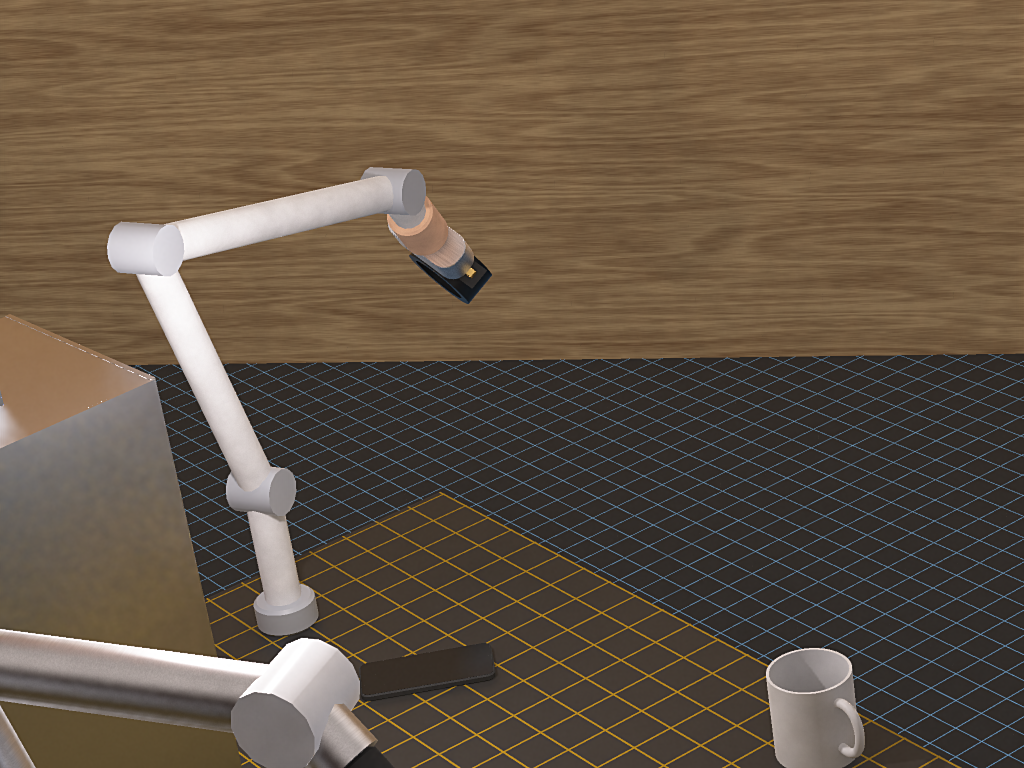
Estimate how far from the lens the mug at pixel column 814, row 709 is. In feet, please.
8.5 ft
camera to the phone at pixel column 426, row 672 longer than camera to the surface at column 287, row 716?
yes
what is distance of the surface at column 513, row 458 to the camera
In feet, please.
16.1 ft
What is the distance between the camera and the surface at column 22, row 596 in feet?
8.4 ft
is the surface at column 245, row 740 more distant from the lens than the surface at column 738, row 545
no
how far between the mug at pixel column 814, row 709 and the phone at pixel column 426, row 672
In feet, please.
1.7 ft
